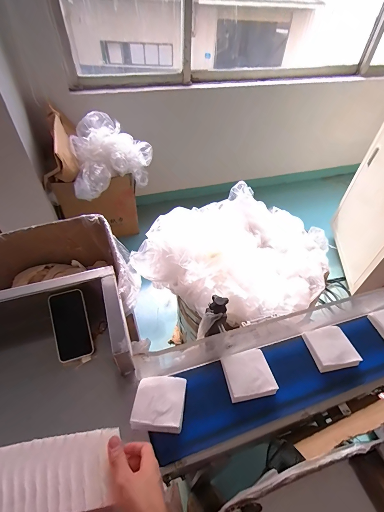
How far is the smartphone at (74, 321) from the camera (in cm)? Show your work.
Edge pixels: (63, 291), (77, 359)
Physical size across the view ~ 16.0 cm
Apparent size = sqrt((77 - 63)**2 + (359 - 291)**2) = 69 px
Focal length ~ 260 px
Depth = focal length * physical size / apparent size = 260 * 16.0 / 69 = 60.3 cm
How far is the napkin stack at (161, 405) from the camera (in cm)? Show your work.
Edge pixels: (159, 376), (159, 432)
Physical size across the view ~ 11.2 cm
Apparent size = 432 - 376 = 56 px
Depth = focal length * physical size / apparent size = 260 * 11.2 / 56 = 52.0 cm
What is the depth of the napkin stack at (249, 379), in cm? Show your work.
Edge pixels: (243, 351), (256, 398)
Physical size across the view ~ 10.5 cm
Apparent size = sqrt((256 - 243)**2 + (398 - 351)**2) = 49 px
Depth = focal length * physical size / apparent size = 260 * 10.5 / 49 = 55.7 cm
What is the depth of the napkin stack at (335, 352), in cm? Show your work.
Edge pixels: (322, 327), (344, 368)
Physical size across the view ~ 10.9 cm
Apparent size = sqrt((344 - 322)**2 + (368 - 327)**2) = 47 px
Depth = focal length * physical size / apparent size = 260 * 10.9 / 47 = 60.3 cm
